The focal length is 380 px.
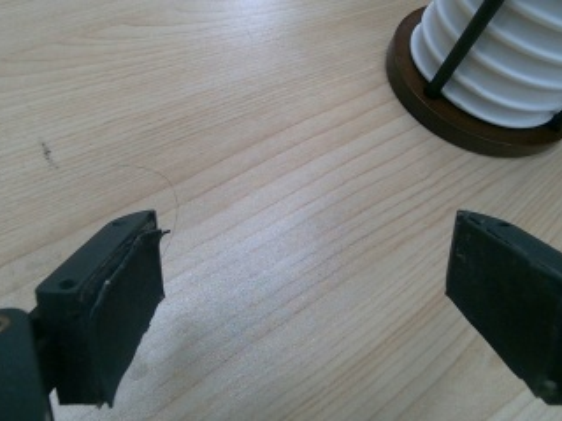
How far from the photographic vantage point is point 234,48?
20.8 cm

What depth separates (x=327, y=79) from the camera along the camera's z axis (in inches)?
8.15

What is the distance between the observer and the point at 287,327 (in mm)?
145

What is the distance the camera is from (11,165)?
0.514 ft

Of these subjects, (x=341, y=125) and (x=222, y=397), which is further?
(x=341, y=125)

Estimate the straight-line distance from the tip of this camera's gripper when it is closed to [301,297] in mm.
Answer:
46

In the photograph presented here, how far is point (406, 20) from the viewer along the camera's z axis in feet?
0.723

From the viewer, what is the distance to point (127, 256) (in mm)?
78

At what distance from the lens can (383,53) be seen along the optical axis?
22.3 centimetres

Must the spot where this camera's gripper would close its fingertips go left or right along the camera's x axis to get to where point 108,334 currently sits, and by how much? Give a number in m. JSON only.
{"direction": "left", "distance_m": 0.037}

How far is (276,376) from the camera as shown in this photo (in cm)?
13.6

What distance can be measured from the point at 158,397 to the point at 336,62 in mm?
185

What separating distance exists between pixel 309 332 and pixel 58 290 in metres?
0.101

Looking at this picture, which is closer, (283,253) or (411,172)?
(283,253)

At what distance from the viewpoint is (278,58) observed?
209 millimetres

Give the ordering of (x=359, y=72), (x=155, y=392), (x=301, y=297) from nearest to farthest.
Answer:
(x=155, y=392)
(x=301, y=297)
(x=359, y=72)

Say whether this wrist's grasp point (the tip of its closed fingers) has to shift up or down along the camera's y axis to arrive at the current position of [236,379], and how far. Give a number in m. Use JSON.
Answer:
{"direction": "down", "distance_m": 0.052}

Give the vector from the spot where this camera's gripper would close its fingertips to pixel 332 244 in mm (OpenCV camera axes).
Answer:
(17, 7, 49)

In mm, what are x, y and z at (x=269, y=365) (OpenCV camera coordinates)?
(-4, 56, 137)

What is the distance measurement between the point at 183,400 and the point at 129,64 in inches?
6.31

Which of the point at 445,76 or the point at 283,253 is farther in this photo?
the point at 445,76

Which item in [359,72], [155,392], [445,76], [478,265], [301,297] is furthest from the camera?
[359,72]

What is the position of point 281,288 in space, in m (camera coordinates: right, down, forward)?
(0.000, 0.031, 0.151)

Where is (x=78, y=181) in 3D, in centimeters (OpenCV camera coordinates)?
(-8.6, -1.2, 15.8)

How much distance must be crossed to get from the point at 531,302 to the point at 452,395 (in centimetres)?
8.6

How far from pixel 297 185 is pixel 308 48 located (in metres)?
0.091

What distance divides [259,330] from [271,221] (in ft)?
0.149
